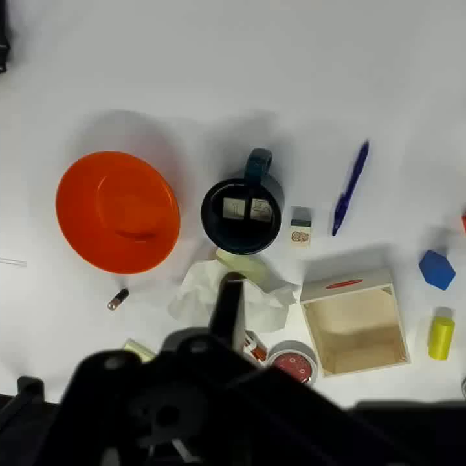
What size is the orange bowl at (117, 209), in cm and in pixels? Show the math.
Real size ≈ 18.3 cm
Edges: (81, 158), (153, 267)
Size in pixels = √((153 − 81)² + (267 − 158)²) = 131 px
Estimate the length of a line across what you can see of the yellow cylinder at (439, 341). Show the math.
Real size ≈ 6.6 cm
Edges: (436, 359), (444, 317)
Size in pixels = √((444 − 436)² + (359 − 317)²) = 43 px
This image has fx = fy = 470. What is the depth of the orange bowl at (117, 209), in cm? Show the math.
Distance = focal length × real size / size in pixels = 470 × 18.3 / 131 = 65.7 cm
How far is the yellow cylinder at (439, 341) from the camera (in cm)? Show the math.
Distance = focal length × real size / size in pixels = 470 × 6.6 / 43 = 72.1 cm
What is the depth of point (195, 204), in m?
0.709
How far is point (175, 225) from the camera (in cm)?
69.2
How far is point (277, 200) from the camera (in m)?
0.624
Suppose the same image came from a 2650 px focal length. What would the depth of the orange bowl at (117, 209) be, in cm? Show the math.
Distance = focal length × real size / size in pixels = 2650 × 18.3 / 131 = 370.2 cm
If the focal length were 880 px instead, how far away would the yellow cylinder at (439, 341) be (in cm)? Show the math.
Distance = focal length × real size / size in pixels = 880 × 6.6 / 43 = 135.1 cm
